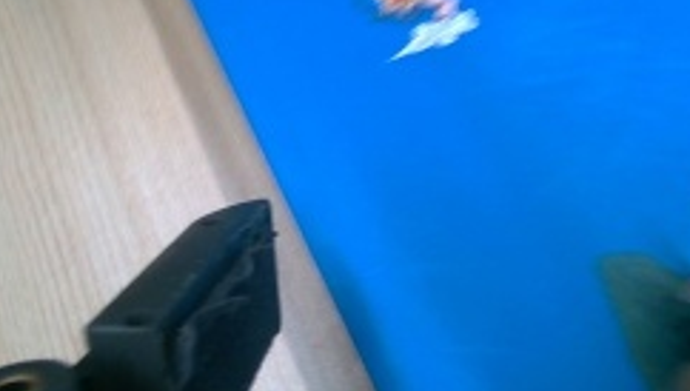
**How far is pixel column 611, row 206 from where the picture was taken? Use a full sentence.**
In this image, the depth of pixel column 611, row 206 is roughly 0.110 meters.

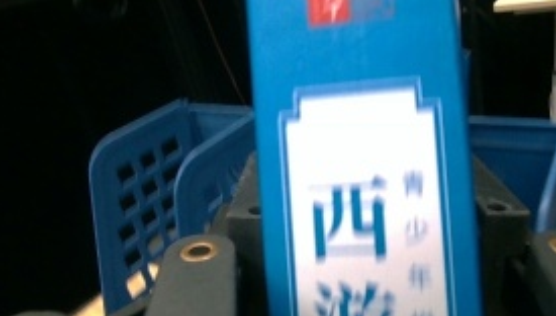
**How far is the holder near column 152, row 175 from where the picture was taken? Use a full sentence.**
In this image, the depth of the holder near column 152, row 175 is roughly 0.317 meters.

